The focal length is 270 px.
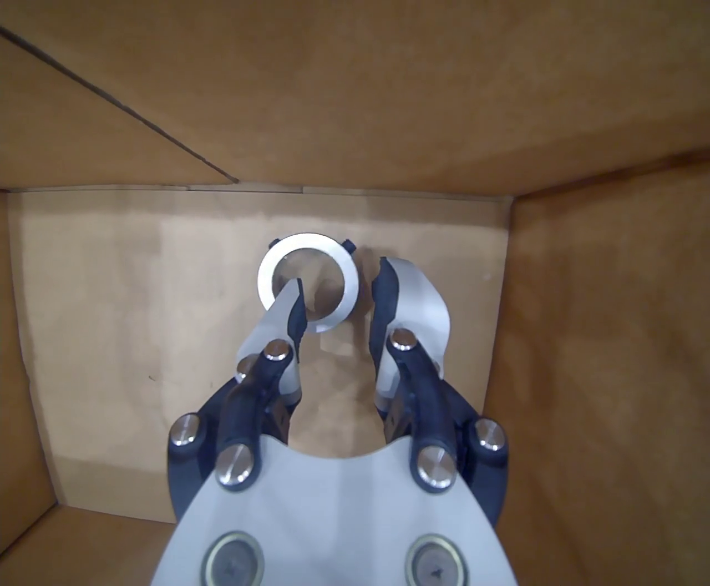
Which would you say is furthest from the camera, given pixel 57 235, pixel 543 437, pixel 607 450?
pixel 57 235

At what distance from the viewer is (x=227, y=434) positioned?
6.4 centimetres

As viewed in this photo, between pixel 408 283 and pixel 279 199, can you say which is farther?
pixel 279 199

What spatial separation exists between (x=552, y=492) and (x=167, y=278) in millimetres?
205

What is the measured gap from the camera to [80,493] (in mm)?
161

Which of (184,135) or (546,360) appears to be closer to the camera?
(184,135)

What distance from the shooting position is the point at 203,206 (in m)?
0.137

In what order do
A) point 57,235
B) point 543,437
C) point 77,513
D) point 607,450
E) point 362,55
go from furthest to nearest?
point 77,513 → point 57,235 → point 543,437 → point 607,450 → point 362,55

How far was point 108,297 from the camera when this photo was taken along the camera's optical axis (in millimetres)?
142

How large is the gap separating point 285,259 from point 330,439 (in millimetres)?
109

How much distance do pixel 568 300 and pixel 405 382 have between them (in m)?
0.079

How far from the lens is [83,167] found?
105 millimetres

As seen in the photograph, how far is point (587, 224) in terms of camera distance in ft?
0.304

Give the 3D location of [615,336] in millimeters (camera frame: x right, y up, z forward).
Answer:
(89, -17, 80)

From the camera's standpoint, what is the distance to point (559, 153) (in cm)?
7.4

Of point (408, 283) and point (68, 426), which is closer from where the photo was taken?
point (408, 283)

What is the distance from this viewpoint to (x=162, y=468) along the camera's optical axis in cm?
15.9

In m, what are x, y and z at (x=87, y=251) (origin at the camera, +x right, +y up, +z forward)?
(-0.142, 0.018, 0.138)

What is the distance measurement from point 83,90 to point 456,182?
0.403 feet

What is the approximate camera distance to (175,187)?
0.135 metres

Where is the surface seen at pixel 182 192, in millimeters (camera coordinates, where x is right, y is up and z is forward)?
(-85, 47, 135)

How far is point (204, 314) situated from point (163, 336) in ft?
0.092

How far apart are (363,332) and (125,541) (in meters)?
0.202
